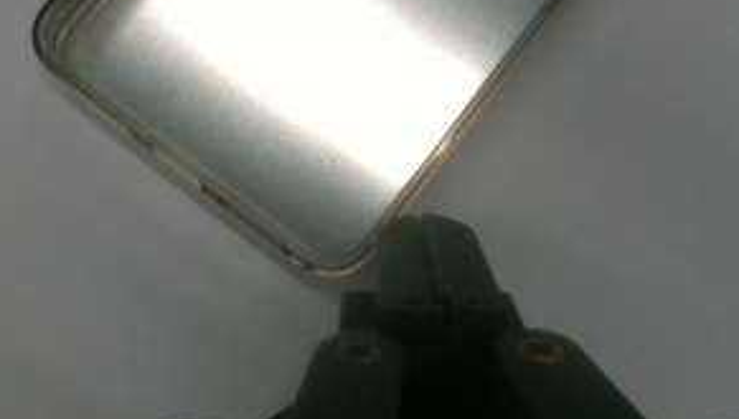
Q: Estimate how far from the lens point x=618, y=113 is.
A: Approximately 11.8 centimetres.
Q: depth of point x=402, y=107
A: Approximately 11.8 centimetres.
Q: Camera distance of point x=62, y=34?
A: Approximately 11.8 centimetres.
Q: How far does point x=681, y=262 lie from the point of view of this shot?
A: Approximately 11.5 centimetres.
